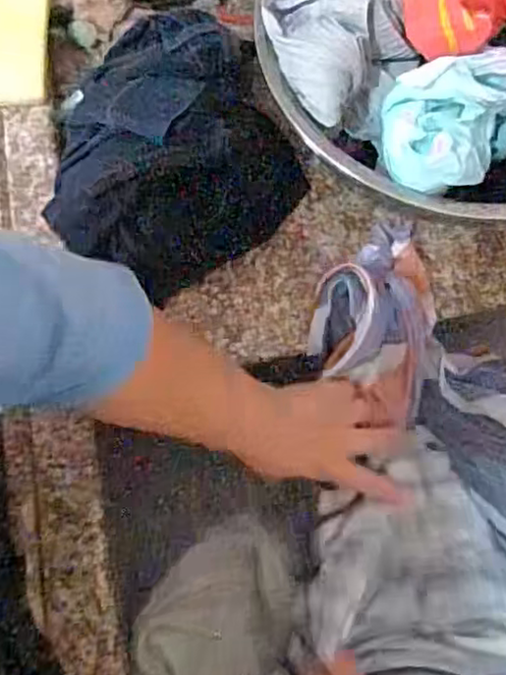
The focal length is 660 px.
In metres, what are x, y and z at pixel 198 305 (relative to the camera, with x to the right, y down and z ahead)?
(-0.042, -0.033, 0.579)

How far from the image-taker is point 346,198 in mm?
601

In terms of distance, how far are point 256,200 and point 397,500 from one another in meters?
0.284

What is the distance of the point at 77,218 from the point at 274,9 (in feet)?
0.786

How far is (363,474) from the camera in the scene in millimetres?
569

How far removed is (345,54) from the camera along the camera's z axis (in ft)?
1.559

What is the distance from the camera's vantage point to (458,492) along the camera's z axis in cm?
57.5

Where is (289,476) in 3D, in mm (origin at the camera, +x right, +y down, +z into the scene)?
(34, 103, 543)

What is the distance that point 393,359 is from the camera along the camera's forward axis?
1.893 ft

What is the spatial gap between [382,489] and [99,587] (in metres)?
0.228

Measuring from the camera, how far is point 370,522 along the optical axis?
1.843 feet

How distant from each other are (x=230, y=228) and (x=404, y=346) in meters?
0.186

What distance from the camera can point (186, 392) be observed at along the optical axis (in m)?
0.506

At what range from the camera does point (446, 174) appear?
0.461m

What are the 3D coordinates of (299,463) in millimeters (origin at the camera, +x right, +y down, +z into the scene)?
(41, 94, 544)

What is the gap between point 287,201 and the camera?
59.0 centimetres
